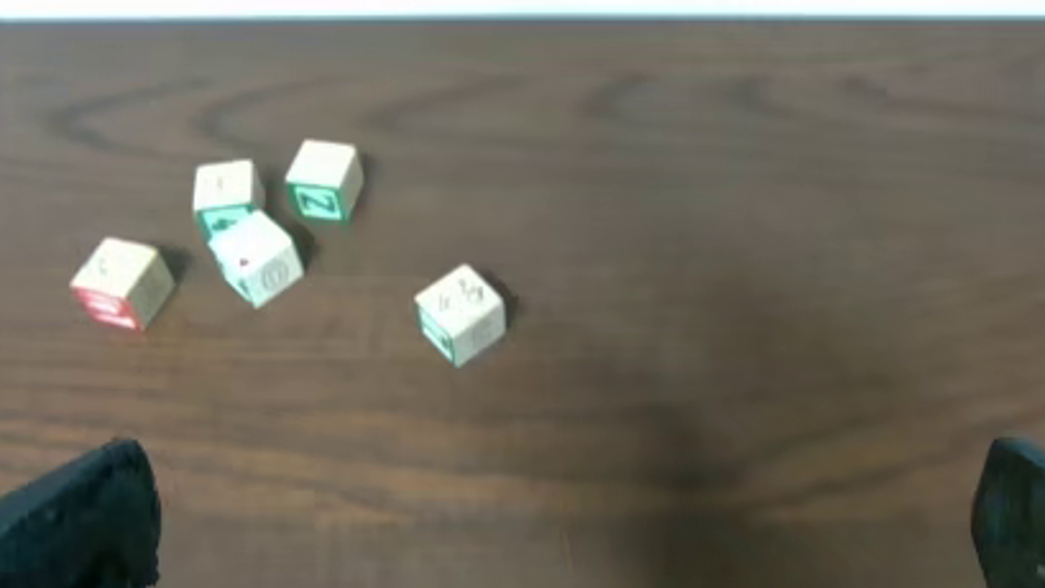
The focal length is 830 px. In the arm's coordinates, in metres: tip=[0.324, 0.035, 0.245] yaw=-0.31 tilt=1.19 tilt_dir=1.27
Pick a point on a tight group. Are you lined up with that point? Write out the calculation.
Tight group: at (259, 228)
Where the gripper would land if lowered straight down: below the picture
Error right in the picture ~ -0.153 m
Error up in the picture ~ 0.239 m
Picture right, in the arm's axes = (cos(yaw), sin(yaw)) = (cos(-0.31), sin(-0.31)) = (0.952, -0.305)
Picture up, in the arm's axes = (-sin(yaw), cos(yaw)) = (0.305, 0.952)
Move = error right * picture right + error up * picture up = -0.153 * (0.952, -0.305) + 0.239 * (0.305, 0.952) = (-0.073, 0.274) m
Target = tip + move = (0.324, 0.035) + (-0.073, 0.274) = (0.251, 0.309) m
Length of the move = sqrt((-0.073)**2 + 0.274**2) = 0.284 m
Lined up (within 0.02 m)? 0.284 >= 0.02, so no
